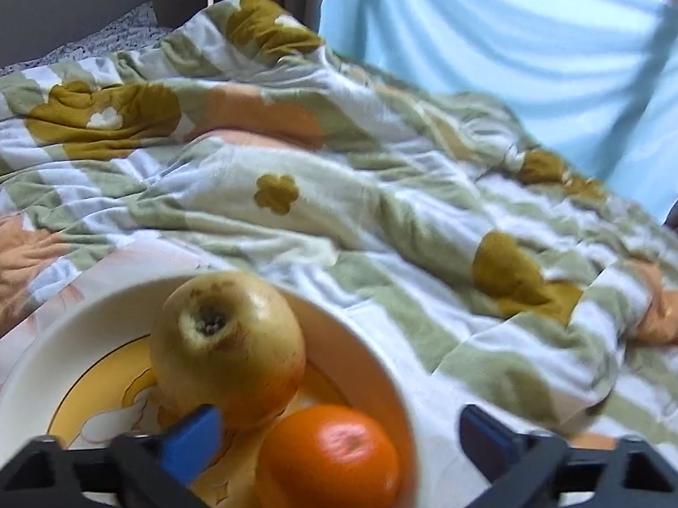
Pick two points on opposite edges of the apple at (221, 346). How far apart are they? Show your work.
Actual size ≈ 6.7 cm
Edge pixels: (152, 331), (305, 366)
Size in pixels = √((305 - 152)² + (366 - 331)²) = 157 px
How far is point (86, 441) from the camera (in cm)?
17.1
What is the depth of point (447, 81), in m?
1.17
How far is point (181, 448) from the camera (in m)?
0.10
